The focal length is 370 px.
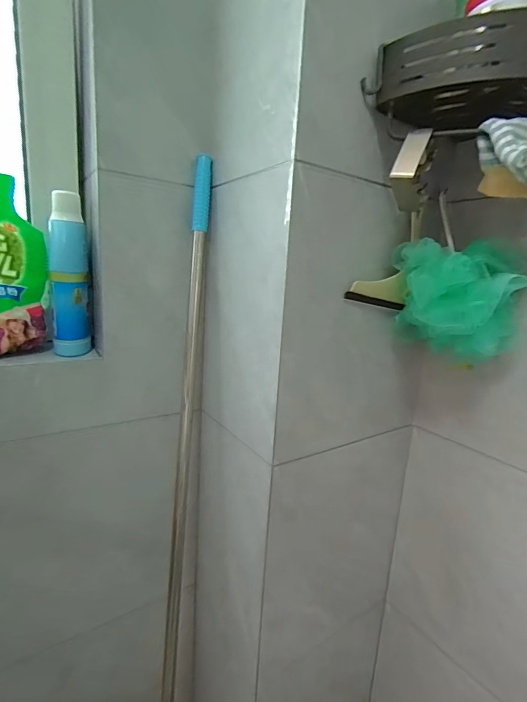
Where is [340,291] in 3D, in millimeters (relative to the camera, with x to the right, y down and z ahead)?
(110, -84, 530)

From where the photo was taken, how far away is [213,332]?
0.65 metres

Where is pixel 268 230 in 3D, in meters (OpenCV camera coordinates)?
(0.007, -0.160, 0.493)

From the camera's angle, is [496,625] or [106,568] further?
[106,568]

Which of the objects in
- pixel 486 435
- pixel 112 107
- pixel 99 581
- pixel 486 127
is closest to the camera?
pixel 486 127

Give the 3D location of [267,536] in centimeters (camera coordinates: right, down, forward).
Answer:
(0.6, 27.7, 55.7)

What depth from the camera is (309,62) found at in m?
0.43

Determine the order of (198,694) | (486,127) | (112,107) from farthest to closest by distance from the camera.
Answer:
1. (198,694)
2. (112,107)
3. (486,127)

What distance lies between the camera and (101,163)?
540 mm

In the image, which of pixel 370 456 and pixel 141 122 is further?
pixel 370 456

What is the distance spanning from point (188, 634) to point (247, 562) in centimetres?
41.8

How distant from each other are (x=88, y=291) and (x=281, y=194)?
13.87 inches

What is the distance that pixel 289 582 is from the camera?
60.4 cm

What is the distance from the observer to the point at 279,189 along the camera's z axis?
47.0 centimetres

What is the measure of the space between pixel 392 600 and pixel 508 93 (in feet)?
2.98

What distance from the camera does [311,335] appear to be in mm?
519

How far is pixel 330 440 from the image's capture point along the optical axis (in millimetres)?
582

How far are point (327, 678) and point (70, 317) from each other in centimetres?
84.5

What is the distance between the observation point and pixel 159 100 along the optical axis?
21.78 inches

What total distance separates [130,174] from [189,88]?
0.17 m

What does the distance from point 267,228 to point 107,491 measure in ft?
2.05

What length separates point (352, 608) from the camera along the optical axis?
0.73 meters
